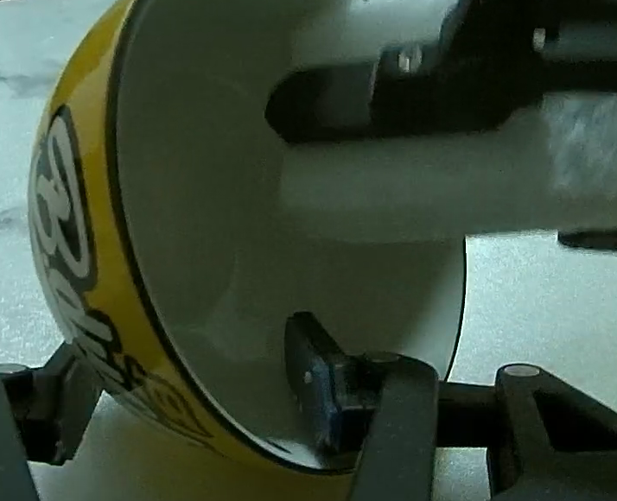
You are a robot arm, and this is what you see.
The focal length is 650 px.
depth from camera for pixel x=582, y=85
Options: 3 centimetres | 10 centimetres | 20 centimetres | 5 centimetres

10 centimetres

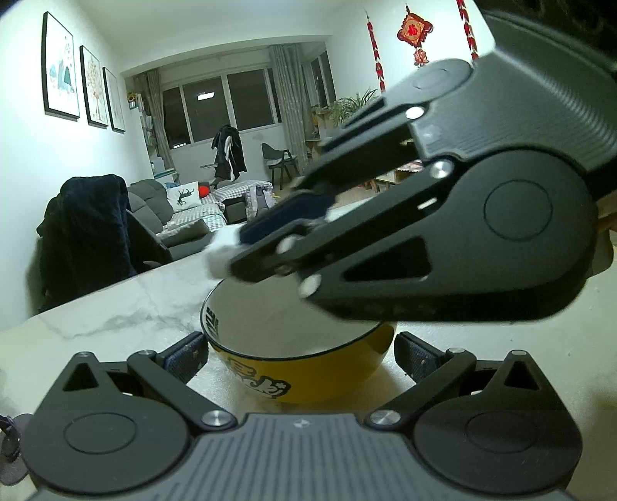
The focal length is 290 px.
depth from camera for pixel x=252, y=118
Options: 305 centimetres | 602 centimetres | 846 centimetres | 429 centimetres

429 centimetres

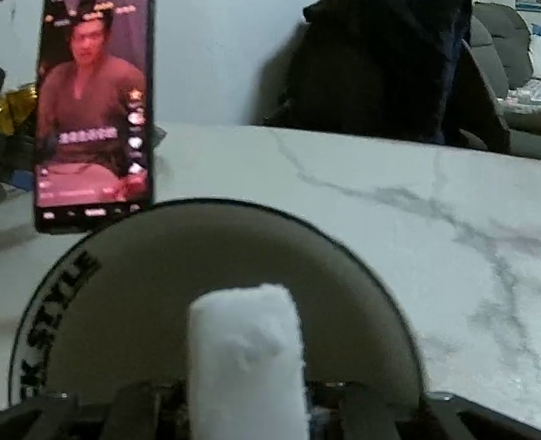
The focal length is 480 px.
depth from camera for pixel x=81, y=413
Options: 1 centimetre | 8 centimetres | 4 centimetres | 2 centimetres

8 centimetres

